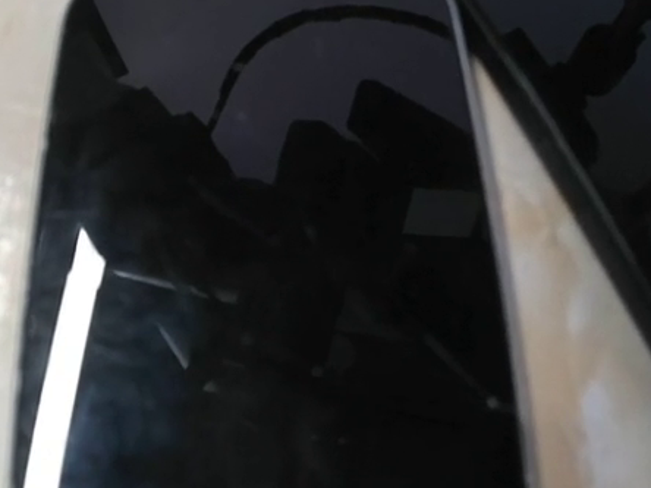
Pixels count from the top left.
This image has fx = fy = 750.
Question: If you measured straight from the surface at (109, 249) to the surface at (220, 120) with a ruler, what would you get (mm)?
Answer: Around 28 millimeters, point to point.

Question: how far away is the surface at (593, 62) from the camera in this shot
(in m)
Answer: Roughly 0.132 meters from the viewpoint.

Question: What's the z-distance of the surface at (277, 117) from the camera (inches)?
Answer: Roughly 4.7 inches from the viewpoint.

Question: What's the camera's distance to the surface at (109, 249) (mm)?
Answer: The camera is 108 millimeters from the surface at (109, 249).

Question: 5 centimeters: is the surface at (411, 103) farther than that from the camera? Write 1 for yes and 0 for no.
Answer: 1

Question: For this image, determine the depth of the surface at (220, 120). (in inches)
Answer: 4.6 inches from the camera.

